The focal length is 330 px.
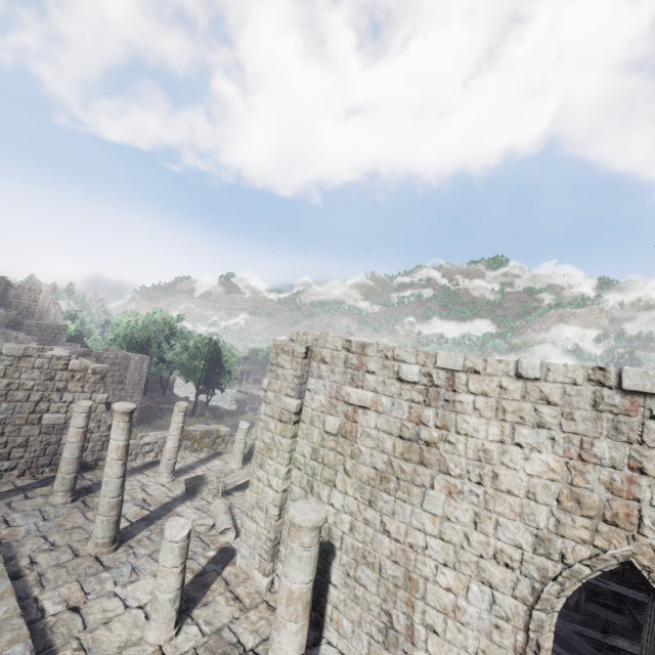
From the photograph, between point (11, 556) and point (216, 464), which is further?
point (216, 464)

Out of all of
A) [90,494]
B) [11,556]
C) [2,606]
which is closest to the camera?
[2,606]

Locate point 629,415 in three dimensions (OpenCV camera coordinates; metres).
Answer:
(4.74, 1.37, 5.13)

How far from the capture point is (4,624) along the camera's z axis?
612cm

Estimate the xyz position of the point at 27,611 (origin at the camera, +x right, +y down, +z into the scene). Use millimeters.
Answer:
(-6281, 5938, 6848)

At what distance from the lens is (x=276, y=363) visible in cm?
930

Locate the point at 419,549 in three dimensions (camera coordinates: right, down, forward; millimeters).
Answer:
(1861, 4501, 6652)

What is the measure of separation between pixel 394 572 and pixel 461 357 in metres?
4.71

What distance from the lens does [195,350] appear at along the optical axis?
3322cm

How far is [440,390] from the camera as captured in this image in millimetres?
6949

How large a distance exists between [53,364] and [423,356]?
546 inches

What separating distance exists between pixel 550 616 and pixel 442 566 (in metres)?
1.73

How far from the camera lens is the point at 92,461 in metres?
14.0

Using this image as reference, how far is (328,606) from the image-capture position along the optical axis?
7656 millimetres

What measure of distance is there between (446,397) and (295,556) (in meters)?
4.07

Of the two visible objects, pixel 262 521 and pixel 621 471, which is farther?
pixel 262 521

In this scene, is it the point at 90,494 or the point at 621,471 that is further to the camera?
the point at 90,494

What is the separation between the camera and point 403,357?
7.55 meters

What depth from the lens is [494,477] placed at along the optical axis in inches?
240

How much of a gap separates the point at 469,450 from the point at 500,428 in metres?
0.76

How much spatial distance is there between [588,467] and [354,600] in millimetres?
5596

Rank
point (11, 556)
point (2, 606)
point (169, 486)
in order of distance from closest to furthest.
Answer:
1. point (2, 606)
2. point (11, 556)
3. point (169, 486)

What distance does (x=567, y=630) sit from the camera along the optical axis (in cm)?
832
